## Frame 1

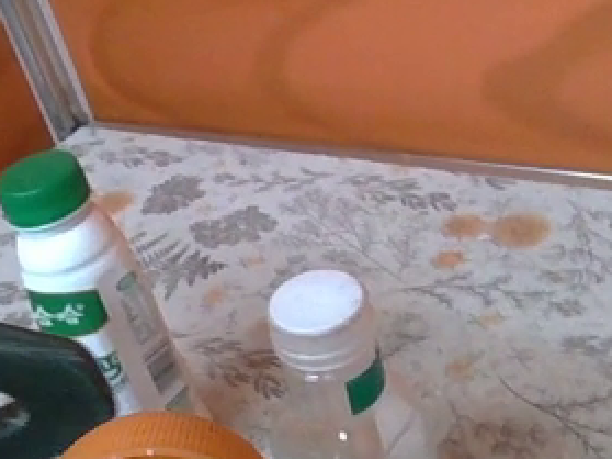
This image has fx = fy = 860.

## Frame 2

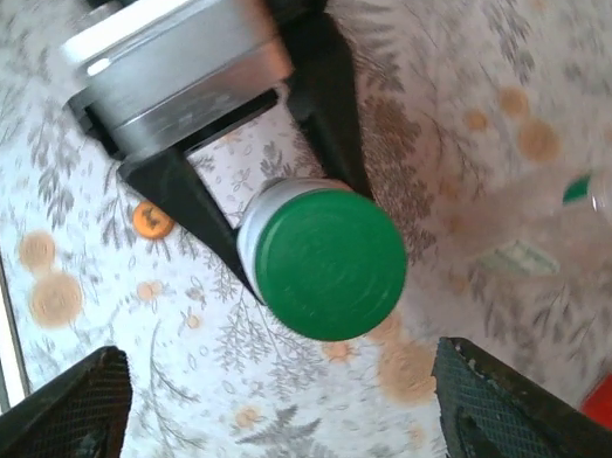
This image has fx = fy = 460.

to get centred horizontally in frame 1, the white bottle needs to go right.
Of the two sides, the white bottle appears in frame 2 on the right.
